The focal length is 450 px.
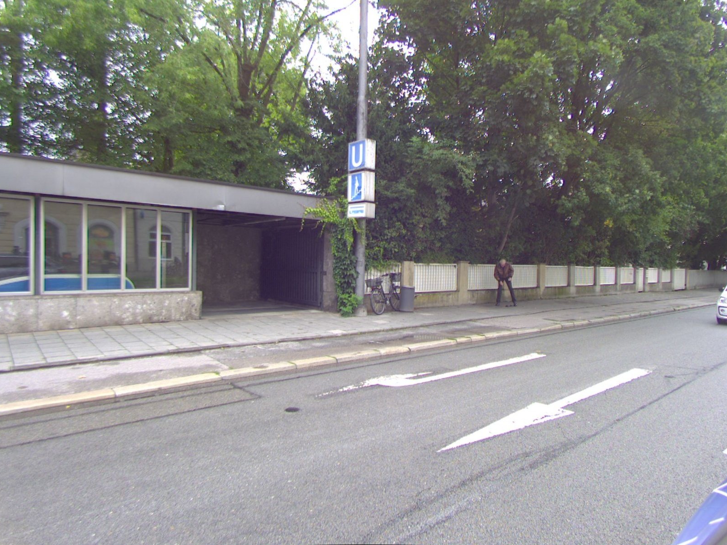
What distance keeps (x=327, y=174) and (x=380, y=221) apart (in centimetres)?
197

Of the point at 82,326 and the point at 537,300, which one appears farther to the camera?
the point at 537,300

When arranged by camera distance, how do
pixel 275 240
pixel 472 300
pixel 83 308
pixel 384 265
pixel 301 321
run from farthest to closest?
pixel 472 300
pixel 275 240
pixel 384 265
pixel 301 321
pixel 83 308

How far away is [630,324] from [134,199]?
13053mm

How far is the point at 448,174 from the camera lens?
14.7m

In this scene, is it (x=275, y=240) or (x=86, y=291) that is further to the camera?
(x=275, y=240)

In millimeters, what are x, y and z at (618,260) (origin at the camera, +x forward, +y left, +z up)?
(24656, -13998, 629)

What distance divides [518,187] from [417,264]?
5.89 meters

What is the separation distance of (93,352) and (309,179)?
811 centimetres

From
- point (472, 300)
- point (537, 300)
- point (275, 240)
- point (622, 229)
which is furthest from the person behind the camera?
point (622, 229)

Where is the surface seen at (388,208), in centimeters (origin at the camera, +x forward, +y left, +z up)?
(1320, -73, 182)

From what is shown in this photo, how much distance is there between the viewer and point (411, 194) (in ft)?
43.9

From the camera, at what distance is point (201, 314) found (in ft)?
34.0

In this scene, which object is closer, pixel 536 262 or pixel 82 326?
pixel 82 326

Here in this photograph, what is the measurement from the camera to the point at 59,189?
8.04m

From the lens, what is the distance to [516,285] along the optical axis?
1812 centimetres

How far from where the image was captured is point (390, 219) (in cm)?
1337

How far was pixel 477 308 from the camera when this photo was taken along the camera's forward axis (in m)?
14.6

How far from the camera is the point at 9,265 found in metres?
11.2

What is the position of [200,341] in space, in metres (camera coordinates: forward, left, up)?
(7.94, 2.85, -1.17)

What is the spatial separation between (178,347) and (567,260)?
61.1 feet

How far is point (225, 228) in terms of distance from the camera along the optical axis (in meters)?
14.6

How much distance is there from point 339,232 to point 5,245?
8.20 meters
